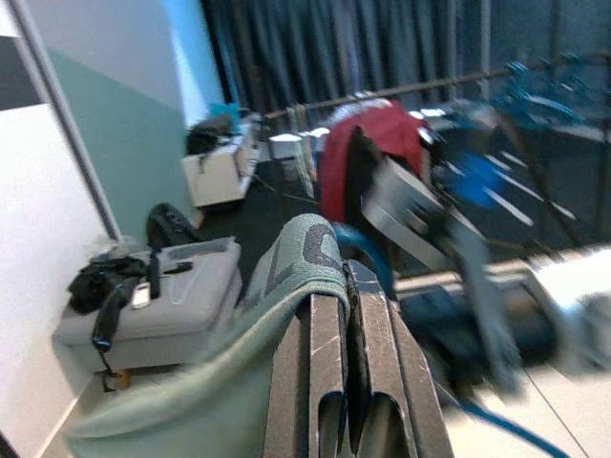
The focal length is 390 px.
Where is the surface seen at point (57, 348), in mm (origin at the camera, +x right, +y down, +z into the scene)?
(-704, 339, 1073)

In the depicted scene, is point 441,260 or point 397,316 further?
point 441,260

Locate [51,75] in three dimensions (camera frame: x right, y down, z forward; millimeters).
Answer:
(-867, -512, 1287)

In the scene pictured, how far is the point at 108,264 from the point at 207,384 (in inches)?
46.49

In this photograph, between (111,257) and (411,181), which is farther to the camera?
(111,257)

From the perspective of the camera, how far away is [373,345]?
72mm

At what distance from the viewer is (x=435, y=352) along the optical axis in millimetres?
215

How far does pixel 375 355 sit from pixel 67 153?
1.489 metres

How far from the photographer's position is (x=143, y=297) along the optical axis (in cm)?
110.5

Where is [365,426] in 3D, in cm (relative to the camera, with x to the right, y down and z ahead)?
(1.0, 3.5, 6.7)

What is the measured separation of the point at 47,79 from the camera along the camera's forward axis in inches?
49.83

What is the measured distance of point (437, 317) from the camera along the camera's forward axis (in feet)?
0.705

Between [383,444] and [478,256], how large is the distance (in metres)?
0.165

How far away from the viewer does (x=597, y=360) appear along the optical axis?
0.720ft

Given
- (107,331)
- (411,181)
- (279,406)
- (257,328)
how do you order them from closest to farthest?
(279,406)
(257,328)
(411,181)
(107,331)

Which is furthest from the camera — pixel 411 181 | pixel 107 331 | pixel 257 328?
pixel 107 331

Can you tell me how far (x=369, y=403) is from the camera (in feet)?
0.216

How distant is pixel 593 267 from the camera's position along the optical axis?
0.753 feet

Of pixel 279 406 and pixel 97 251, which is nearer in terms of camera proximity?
pixel 279 406

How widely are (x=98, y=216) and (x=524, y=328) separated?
143.9 centimetres

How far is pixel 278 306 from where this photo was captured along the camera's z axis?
0.090 metres

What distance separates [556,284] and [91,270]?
118.1cm
